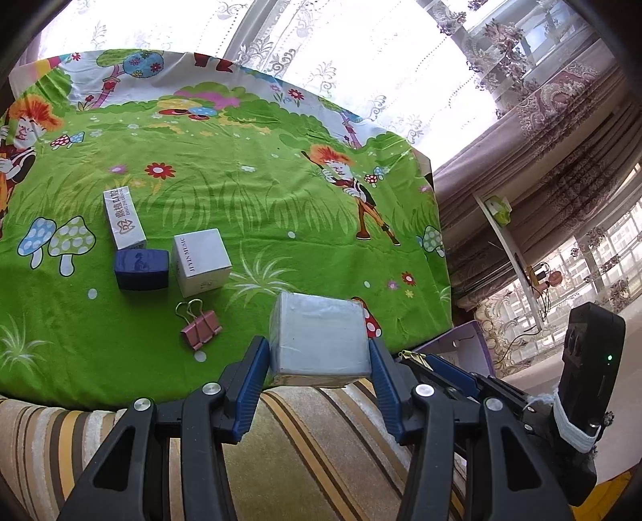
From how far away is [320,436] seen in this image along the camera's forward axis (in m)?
0.14

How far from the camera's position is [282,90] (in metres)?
0.47

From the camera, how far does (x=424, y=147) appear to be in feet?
2.77

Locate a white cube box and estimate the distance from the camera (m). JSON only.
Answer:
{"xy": [202, 261], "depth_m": 0.179}

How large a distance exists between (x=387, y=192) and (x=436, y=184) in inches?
24.27

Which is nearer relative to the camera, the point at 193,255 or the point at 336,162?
the point at 193,255

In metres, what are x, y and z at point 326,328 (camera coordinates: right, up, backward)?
(0.005, -0.024, -0.115)

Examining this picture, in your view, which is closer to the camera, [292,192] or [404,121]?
[292,192]

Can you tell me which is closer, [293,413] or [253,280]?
[293,413]

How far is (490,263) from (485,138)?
933mm

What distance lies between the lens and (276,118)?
1.440 ft

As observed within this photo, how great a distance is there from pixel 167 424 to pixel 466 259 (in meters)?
1.86

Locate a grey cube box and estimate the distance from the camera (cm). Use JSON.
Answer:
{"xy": [321, 337], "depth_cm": 11.2}

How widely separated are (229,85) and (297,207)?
37.5cm

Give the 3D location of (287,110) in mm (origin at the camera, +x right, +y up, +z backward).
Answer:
(-65, 380, -471)

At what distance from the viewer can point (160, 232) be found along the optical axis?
0.687 ft

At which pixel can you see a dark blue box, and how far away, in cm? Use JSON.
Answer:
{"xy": [141, 269], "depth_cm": 15.8}

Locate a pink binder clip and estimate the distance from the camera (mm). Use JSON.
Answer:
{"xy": [200, 331], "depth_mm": 181}

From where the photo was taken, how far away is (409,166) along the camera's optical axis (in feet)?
1.59

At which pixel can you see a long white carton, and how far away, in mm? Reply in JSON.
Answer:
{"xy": [123, 219], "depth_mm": 176}

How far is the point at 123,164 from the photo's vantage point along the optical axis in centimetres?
21.2

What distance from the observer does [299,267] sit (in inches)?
11.11
